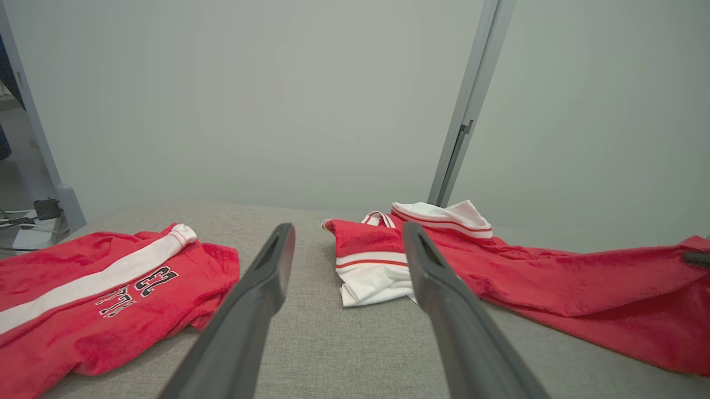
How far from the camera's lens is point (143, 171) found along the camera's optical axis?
0.641 m

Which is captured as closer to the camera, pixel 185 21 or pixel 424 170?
pixel 185 21

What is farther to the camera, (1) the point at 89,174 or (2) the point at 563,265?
(1) the point at 89,174

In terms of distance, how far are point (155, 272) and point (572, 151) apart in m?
0.896

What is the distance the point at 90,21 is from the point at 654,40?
118.3cm

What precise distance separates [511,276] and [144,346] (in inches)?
13.87

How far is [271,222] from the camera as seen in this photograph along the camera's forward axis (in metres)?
0.398

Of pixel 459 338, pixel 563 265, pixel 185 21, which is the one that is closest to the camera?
pixel 459 338

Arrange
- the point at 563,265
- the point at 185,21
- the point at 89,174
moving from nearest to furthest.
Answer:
the point at 563,265 < the point at 185,21 < the point at 89,174

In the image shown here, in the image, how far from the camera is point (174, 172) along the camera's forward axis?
646mm

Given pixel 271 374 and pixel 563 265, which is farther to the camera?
pixel 563 265

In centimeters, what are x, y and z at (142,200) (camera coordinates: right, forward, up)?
(-52.6, 67.3, -1.9)

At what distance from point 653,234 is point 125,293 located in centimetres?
130.2

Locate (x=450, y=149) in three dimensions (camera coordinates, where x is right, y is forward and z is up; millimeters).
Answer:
(240, 685, 109)

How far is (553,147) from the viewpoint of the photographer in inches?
27.40

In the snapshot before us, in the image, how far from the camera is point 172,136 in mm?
608

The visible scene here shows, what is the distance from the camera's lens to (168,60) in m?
0.538

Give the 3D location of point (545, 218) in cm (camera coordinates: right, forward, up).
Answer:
(55.9, 79.5, -7.4)

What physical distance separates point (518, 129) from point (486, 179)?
145mm

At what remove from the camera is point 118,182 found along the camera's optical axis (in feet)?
2.127

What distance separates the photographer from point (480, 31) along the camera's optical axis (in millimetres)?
568

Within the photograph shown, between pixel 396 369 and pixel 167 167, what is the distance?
26.23 inches

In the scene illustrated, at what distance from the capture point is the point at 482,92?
24.84 inches
